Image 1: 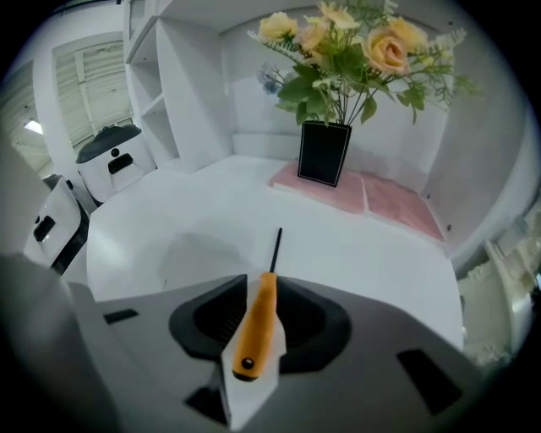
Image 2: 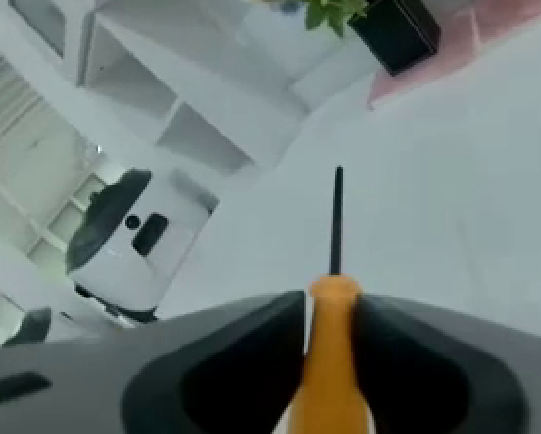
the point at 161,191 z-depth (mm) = 1230
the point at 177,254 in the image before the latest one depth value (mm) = 158
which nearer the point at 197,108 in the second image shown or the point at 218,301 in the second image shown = point at 218,301 in the second image shown
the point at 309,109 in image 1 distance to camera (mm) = 132
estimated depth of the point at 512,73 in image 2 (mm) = 219
